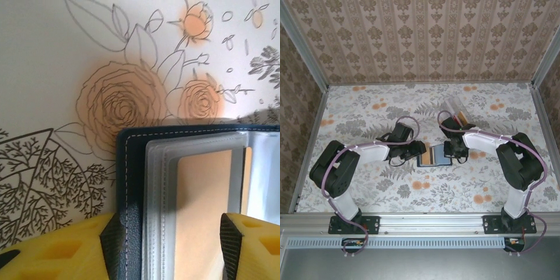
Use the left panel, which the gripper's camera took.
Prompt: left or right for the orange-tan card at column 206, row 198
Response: Right for the orange-tan card at column 206, row 198.

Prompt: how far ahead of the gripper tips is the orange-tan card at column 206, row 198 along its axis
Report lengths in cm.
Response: Estimated 1.3 cm.

